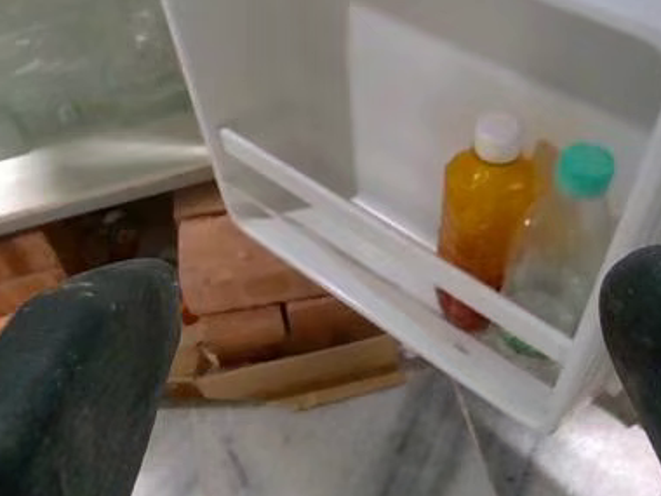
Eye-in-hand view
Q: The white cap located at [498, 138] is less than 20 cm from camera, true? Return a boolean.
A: False
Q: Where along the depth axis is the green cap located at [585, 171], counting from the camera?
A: 38.0 cm
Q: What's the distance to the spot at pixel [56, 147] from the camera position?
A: 80.6 cm
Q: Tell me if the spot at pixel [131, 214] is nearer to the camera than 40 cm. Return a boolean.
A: False
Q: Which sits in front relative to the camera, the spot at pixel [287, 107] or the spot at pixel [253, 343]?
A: The spot at pixel [287, 107]
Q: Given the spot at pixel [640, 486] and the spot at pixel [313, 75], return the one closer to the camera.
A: The spot at pixel [313, 75]
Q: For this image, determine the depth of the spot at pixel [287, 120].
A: 59.2 cm
